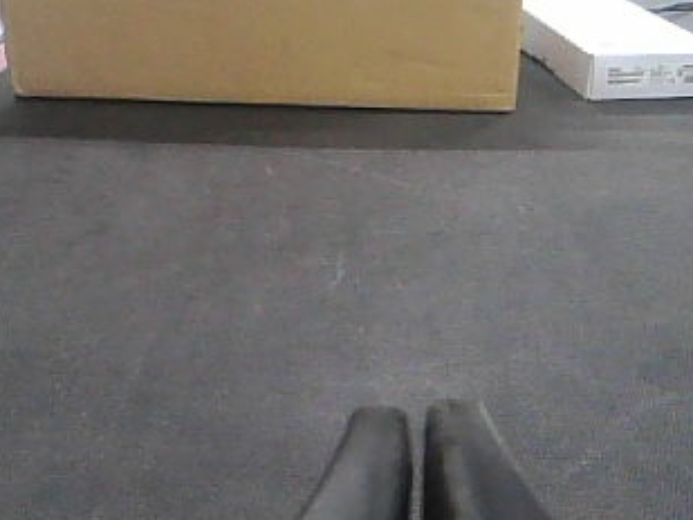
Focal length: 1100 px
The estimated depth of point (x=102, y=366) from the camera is 21.5 in.
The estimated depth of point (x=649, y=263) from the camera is 26.2 in.
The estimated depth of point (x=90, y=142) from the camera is 35.5 in.
